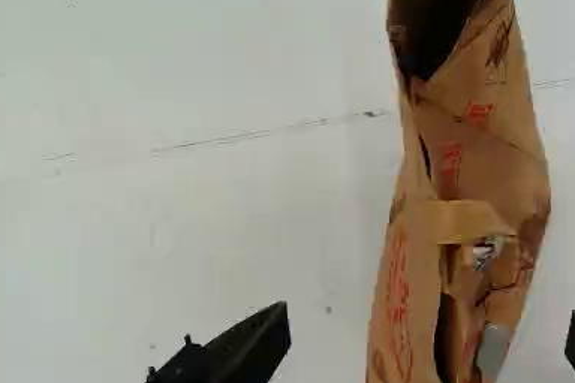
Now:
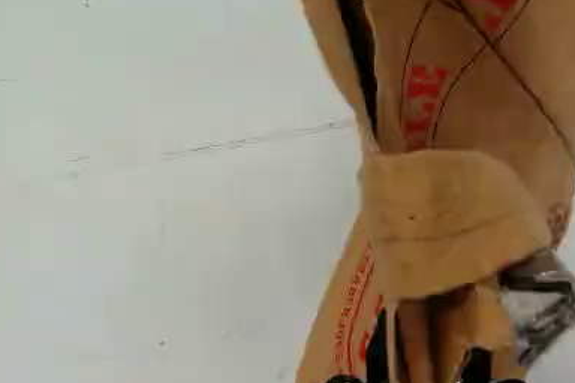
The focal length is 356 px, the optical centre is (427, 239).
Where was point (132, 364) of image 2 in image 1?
[121, 368]
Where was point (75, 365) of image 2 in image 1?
[63, 369]
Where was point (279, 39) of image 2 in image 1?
[271, 31]
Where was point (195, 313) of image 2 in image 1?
[186, 315]
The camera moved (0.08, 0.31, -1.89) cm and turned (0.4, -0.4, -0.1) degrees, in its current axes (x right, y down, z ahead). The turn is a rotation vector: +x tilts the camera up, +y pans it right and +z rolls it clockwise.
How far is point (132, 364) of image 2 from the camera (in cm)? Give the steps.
Match in image 1: (121, 368)
Lens distortion: small
With the camera's turn undone = (121, 368) rotated by (-0.4, 0.4, 0.1) degrees = (124, 370)
Parallax in x = 124 − 132 = -8 px, too small to triangulate
Estimated depth ≈ 63.6 cm
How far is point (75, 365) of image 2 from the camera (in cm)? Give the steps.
Match in image 1: (63, 369)
Lens distortion: too large to triangulate
Estimated depth ≈ 65.7 cm
